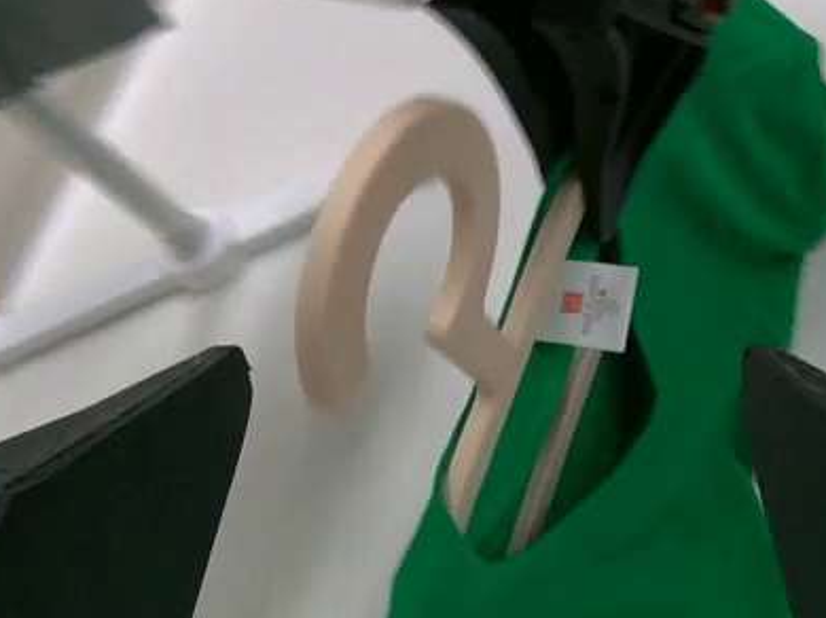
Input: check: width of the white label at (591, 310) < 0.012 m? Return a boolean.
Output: false
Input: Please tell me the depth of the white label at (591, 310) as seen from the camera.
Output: 0.292 m
